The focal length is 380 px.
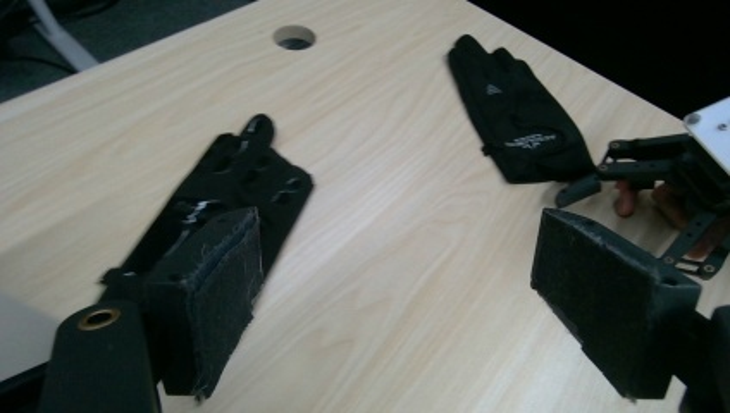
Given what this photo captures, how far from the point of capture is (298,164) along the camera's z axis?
33.6 centimetres

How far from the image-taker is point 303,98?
382 mm

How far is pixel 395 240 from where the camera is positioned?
1.004ft

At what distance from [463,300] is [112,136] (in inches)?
12.92

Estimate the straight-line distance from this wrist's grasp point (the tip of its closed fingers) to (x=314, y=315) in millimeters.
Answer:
173

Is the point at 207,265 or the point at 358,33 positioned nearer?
the point at 207,265

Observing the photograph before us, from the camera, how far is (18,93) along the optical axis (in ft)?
3.759

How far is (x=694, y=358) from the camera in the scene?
0.064 meters

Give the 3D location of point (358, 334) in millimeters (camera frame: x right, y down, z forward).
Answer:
(-4, 90, 262)

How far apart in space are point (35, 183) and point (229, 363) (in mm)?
217

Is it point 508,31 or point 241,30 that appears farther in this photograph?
point 508,31

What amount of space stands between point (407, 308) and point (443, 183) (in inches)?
4.98

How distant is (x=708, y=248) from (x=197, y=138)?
0.420 m

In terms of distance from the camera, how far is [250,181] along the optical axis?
0.299 m

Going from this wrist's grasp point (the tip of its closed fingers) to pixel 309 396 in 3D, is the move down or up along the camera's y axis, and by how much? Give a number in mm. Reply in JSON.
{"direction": "down", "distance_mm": 114}

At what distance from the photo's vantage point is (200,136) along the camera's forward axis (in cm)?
33.8

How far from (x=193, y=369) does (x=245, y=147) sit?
0.268m

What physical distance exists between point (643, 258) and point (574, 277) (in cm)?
1.6

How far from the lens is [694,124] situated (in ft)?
0.818

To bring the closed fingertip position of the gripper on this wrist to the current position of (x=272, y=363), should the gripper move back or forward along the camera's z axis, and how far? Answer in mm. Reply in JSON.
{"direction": "forward", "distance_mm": 131}

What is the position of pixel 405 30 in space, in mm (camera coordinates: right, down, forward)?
(51, -223, 470)

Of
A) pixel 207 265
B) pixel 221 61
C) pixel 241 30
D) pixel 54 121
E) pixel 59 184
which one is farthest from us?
pixel 241 30

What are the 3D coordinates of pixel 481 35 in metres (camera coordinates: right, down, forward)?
(0.152, -0.225, 0.487)

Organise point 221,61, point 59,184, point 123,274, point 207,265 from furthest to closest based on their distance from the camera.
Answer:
point 221,61 > point 59,184 > point 123,274 > point 207,265

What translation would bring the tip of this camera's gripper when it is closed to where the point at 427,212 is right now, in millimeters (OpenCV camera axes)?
(45, -3, 212)

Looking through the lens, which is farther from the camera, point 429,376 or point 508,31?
point 508,31

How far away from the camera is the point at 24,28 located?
1.312 meters
